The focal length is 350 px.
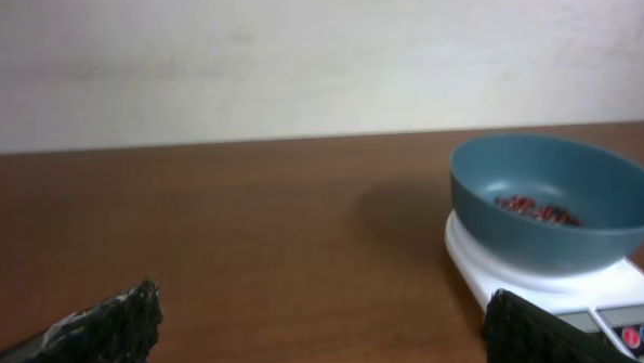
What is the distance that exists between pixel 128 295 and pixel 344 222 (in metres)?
0.340

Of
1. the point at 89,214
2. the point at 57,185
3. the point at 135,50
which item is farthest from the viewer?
the point at 135,50

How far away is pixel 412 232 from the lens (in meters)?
0.396

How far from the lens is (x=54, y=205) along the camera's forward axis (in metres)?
0.454

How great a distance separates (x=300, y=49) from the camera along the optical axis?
557mm

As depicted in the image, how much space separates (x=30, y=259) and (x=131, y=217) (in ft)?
0.334

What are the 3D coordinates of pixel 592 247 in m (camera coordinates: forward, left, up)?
(0.243, -0.192, -0.047)

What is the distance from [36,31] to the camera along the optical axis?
1.673 feet

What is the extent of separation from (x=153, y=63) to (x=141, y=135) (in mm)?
127

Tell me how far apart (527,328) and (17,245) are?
49.0 centimetres

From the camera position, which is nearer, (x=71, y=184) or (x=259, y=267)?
(x=259, y=267)

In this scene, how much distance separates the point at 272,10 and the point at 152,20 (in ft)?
0.578

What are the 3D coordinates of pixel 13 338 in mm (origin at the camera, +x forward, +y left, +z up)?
(287, 249, -127)

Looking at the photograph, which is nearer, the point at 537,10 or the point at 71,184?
the point at 71,184

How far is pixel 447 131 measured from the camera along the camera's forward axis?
0.646 m

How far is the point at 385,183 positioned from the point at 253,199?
0.181 m

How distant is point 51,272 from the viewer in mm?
350

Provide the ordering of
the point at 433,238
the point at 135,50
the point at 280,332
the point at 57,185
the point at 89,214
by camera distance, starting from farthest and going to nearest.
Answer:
the point at 135,50 > the point at 57,185 > the point at 89,214 > the point at 433,238 > the point at 280,332

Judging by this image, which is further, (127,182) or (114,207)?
(127,182)

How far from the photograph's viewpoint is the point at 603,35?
591mm

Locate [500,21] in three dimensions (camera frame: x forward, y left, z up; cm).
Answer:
(56.4, -29.2, 26.2)

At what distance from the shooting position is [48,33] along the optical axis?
0.512 m

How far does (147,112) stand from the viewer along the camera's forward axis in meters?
0.582
